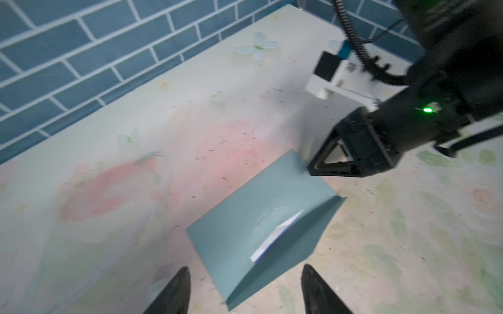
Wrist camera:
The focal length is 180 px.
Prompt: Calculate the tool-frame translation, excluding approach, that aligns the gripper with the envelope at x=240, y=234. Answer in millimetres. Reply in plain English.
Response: The alignment correction needed for the envelope at x=240, y=234 in the gripper frame is 4 millimetres left and 110 millimetres down.

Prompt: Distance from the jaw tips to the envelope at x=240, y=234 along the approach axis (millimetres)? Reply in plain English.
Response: Along where the gripper points, the separation between its tips and the envelope at x=240, y=234 is 135 millimetres.

